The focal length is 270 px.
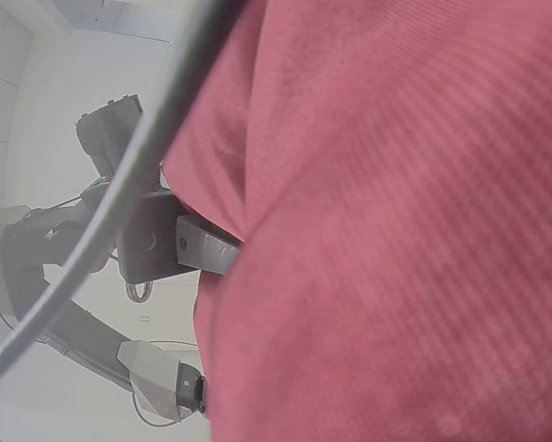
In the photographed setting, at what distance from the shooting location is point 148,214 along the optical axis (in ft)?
0.493

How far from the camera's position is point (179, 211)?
15.6cm

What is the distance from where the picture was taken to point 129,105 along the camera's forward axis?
20.1 cm

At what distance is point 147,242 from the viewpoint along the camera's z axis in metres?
0.152

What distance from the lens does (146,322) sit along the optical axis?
274.6 cm
